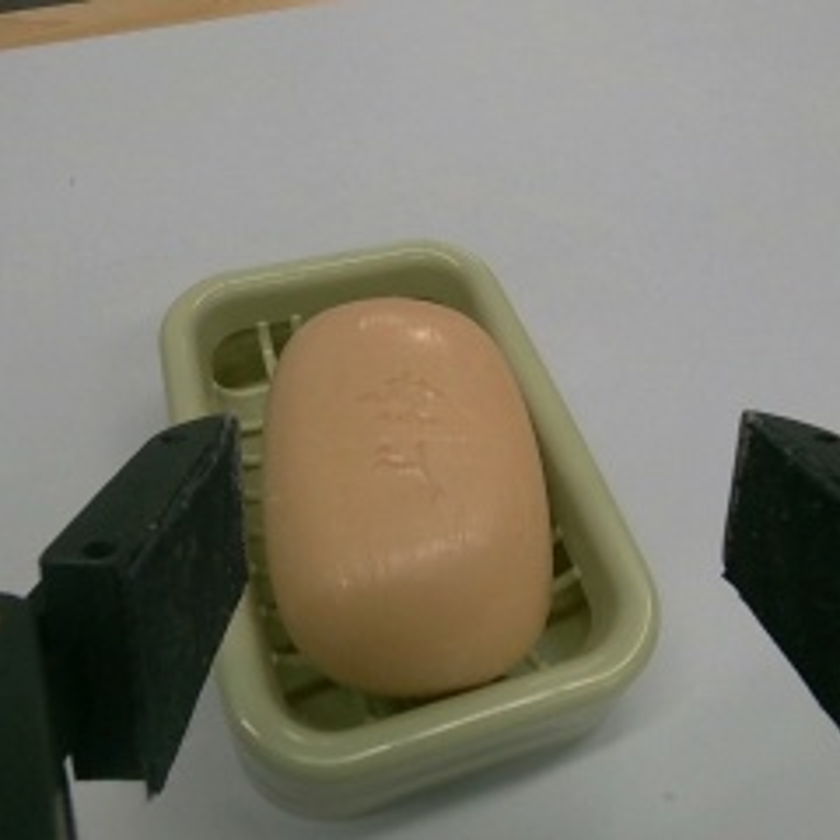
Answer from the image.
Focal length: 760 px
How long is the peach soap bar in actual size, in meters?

0.077

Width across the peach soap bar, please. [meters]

0.053

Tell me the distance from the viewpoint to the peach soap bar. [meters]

0.136

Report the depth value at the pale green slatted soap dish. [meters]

0.127

